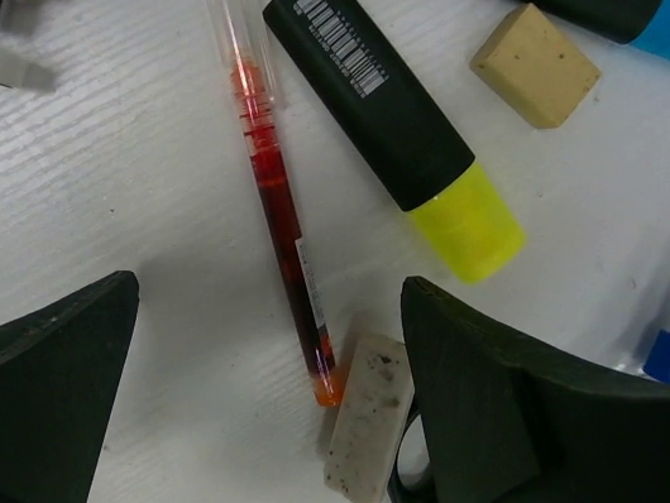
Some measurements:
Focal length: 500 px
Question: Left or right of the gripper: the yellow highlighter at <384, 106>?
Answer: right

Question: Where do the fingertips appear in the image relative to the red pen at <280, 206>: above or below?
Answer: Below

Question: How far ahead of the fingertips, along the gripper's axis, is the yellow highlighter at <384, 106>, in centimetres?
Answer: 3.4

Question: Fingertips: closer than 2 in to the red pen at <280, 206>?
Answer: Yes

